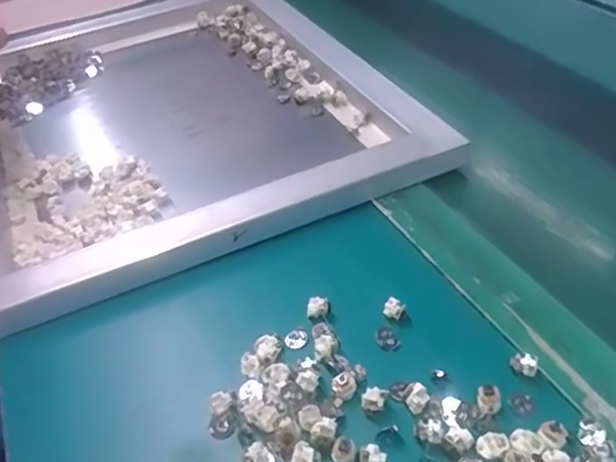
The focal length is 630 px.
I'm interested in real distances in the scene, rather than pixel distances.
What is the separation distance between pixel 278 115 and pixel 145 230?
227 millimetres

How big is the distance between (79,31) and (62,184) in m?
0.34

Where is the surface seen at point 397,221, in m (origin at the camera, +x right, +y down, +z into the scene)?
(0.072, -0.008, 0.503)

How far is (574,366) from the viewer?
1.255 ft

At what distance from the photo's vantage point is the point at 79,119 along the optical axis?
67.6cm

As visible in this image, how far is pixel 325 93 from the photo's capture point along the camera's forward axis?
65.7 cm

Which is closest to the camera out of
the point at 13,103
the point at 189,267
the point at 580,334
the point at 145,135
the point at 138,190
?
the point at 580,334

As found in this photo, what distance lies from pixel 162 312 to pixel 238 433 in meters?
0.14

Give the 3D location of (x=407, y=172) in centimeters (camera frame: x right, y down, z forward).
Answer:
(8.3, -4.9, 52.3)

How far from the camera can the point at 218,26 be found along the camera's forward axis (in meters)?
0.83

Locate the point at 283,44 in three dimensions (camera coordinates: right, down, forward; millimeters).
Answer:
(-30, -224, 748)

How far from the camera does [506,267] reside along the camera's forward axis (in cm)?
45.4

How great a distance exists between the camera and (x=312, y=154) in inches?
23.52

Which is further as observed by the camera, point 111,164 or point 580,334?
point 111,164

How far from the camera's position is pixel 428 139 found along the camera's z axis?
540 mm

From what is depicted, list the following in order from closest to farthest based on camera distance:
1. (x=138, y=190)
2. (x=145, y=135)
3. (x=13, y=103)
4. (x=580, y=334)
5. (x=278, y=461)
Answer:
(x=278, y=461)
(x=580, y=334)
(x=138, y=190)
(x=145, y=135)
(x=13, y=103)

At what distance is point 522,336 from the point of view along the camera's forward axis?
1.332ft

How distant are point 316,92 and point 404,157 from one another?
18.4cm

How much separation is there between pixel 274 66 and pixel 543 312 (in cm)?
42.8

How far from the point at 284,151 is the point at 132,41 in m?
0.36

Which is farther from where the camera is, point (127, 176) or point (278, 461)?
point (127, 176)

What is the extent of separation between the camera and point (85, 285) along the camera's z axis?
1.495 feet

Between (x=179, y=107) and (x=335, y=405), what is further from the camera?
(x=179, y=107)
